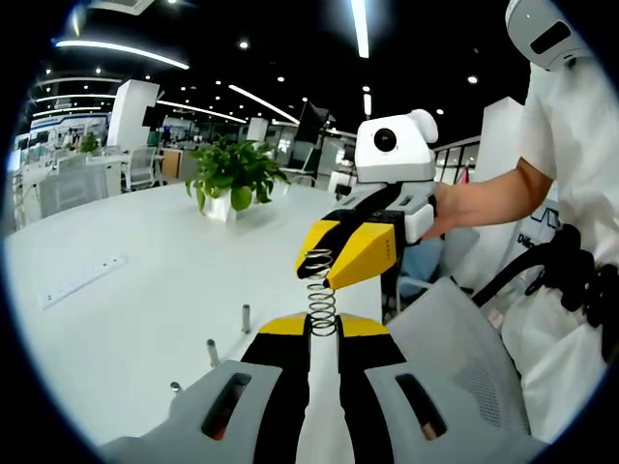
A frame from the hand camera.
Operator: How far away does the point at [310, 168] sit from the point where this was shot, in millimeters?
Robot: 1944 mm
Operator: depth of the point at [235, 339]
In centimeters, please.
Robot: 26.6 cm
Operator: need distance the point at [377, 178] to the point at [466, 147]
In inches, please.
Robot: 212.6 in
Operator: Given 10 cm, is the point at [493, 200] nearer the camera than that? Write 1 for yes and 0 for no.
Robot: 0
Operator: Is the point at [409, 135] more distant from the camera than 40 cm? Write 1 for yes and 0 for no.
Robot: 0
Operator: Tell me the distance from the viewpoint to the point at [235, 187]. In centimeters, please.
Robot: 60.9 cm
